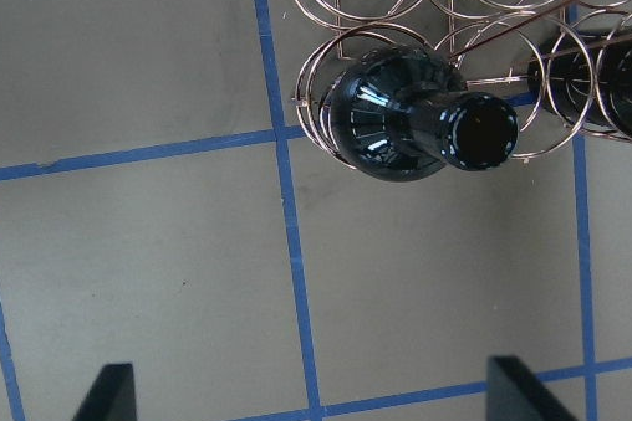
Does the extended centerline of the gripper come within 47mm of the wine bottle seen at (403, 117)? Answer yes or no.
no
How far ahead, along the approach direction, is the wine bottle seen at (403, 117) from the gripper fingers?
about 104mm
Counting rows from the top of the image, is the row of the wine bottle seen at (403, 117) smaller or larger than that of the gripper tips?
smaller
